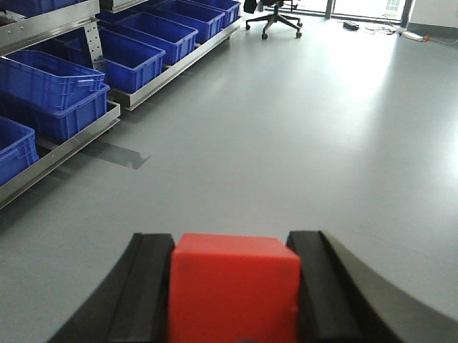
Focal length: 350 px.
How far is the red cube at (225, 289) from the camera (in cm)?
9.4
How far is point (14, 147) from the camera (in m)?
1.326
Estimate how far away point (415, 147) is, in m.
1.940
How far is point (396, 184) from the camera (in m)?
1.696
